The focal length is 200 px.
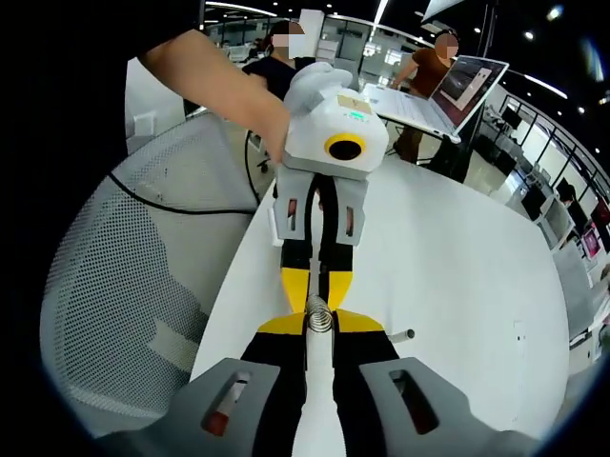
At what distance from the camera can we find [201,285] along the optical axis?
0.756ft

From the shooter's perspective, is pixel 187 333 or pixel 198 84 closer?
pixel 198 84

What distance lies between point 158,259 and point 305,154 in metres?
0.19

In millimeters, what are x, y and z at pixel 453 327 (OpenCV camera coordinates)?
(222, 162, 233)

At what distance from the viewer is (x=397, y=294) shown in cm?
26.3

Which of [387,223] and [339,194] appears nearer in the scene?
[339,194]

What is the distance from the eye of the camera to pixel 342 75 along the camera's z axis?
4.78 inches

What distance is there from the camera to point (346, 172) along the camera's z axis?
16.1cm

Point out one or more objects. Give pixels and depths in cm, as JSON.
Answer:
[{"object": "laptop", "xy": [448, 89], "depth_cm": 40.2}]

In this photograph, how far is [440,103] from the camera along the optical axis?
43.5cm

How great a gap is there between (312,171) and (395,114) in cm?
34.2

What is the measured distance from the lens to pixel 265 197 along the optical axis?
0.35m

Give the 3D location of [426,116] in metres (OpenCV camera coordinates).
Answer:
(0.286, -0.275, 0.399)

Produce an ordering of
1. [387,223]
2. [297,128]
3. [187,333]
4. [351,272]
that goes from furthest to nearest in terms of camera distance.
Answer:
[387,223] → [187,333] → [351,272] → [297,128]

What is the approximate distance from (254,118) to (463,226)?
0.49 meters

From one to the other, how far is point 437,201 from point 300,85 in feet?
1.47

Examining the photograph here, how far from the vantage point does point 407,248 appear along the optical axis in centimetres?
32.0

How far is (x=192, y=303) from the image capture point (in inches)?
8.38
